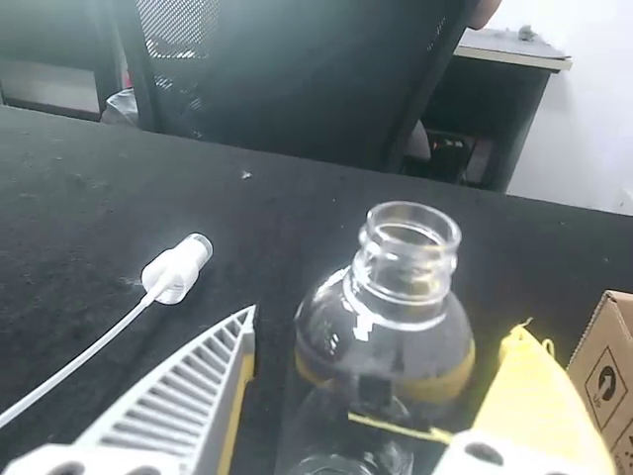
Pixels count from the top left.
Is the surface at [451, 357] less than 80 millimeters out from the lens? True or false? false
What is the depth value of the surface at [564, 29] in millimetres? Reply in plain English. That's 1393 millimeters.
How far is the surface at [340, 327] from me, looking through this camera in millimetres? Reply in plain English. 109 millimeters, roughly.
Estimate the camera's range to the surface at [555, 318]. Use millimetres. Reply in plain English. Approximately 259 millimeters.
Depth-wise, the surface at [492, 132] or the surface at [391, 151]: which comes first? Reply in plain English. The surface at [391, 151] is nearer.
